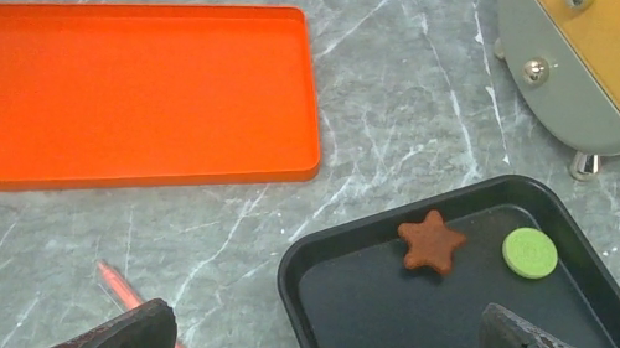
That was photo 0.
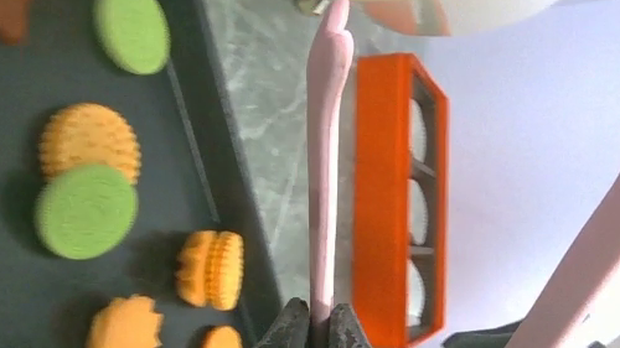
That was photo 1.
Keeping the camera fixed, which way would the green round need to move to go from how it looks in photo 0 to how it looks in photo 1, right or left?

left

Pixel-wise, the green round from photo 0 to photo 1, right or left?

left

